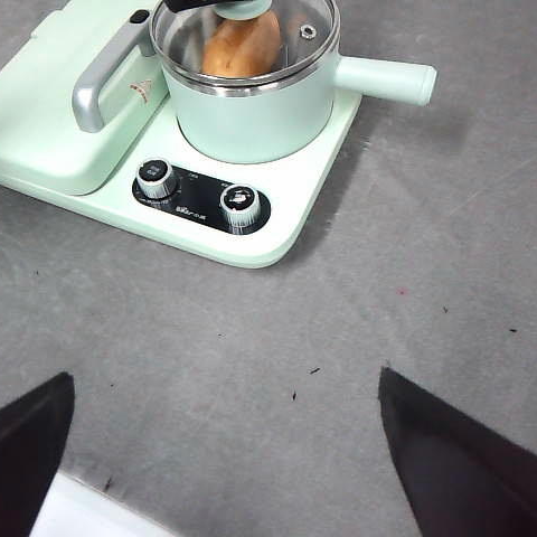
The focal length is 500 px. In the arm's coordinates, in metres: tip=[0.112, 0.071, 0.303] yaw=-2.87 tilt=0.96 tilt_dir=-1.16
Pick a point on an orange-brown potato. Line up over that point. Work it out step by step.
Orange-brown potato: at (239, 44)
Spot straight below the gripper: (299, 527)
Offset right in the image ≈ -0.015 m
Offset up in the image ≈ 0.349 m
Image right, in the arm's axes = (cos(yaw), sin(yaw)) = (cos(-2.87), sin(-2.87)) = (-0.963, -0.268)
Image up, in the arm's axes = (-sin(yaw), cos(yaw)) = (0.268, -0.963)
Move = offset right · image right + offset up · image up = -0.015 · (-0.963, -0.268) + 0.349 · (0.268, -0.963) = (0.108, -0.332) m
Goal = tip + move = (0.112, 0.071) + (0.108, -0.332) = (0.220, -0.261) m
Distance to move = √(0.108² + (-0.332)²) = 0.349 m
Lined up already (within 0.02 m)? 0.349 ≥ 0.02, so no
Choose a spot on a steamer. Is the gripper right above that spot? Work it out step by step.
Steamer: at (251, 112)
Spot straight below the gripper: (299, 527)
Offset right in the image ≈ -0.010 m
Offset up in the image ≈ 0.288 m
Image right, in the arm's axes = (cos(yaw), sin(yaw)) = (cos(-2.87), sin(-2.87)) = (-0.963, -0.268)
Image up, in the arm's axes = (-sin(yaw), cos(yaw)) = (0.268, -0.963)
Move = offset right · image right + offset up · image up = -0.010 · (-0.963, -0.268) + 0.288 · (0.268, -0.963) = (0.087, -0.275) m
Goal = tip + move = (0.112, 0.071) + (0.087, -0.275) = (0.199, -0.204) m
Distance to move = √(0.087² + (-0.275)²) = 0.288 m
Lined up (within 0.02 m)? 0.288 ≥ 0.02, so no
